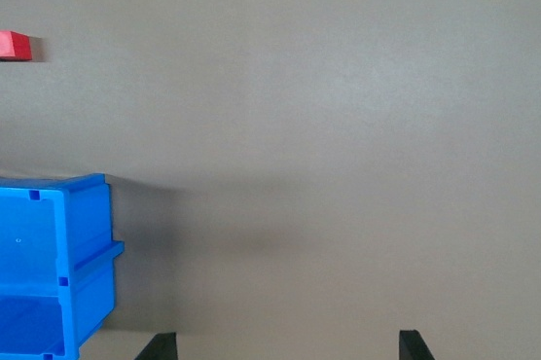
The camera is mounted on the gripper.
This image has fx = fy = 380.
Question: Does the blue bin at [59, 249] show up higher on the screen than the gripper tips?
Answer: Yes.

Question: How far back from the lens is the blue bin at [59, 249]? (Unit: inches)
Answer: Around 18.9 in.

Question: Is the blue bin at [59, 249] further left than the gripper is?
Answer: Yes.

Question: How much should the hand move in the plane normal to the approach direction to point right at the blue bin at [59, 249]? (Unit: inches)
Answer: 12.3 in to the left; 1.6 in down.

